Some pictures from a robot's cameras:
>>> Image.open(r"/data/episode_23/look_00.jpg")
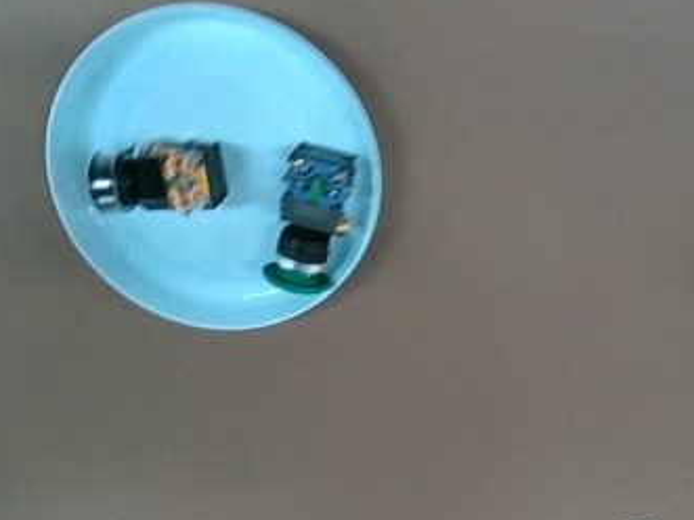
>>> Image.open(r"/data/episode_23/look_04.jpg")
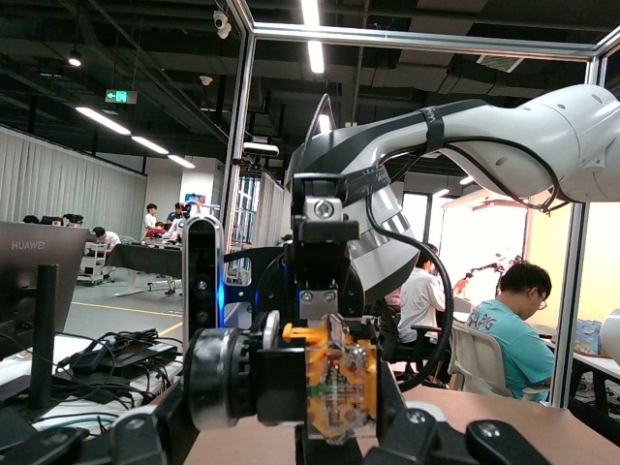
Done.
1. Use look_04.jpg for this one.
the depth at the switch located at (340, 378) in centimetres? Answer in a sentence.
It's 12.6 cm away.
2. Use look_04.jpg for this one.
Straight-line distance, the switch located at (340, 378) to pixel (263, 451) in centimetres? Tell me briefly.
roughly 78.5 cm
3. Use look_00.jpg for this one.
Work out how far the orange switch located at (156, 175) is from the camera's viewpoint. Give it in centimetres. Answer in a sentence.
The camera is 44.7 cm from the orange switch located at (156, 175).
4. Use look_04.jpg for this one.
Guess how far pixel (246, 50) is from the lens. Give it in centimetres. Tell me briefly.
128.7 cm.
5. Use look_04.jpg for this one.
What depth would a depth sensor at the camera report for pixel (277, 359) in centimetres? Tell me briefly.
12.7 cm from the camera.
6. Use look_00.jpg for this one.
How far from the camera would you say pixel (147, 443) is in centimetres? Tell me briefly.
55.1 cm.
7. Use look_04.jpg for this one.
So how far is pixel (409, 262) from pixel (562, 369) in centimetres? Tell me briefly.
About 119.0 cm apart.
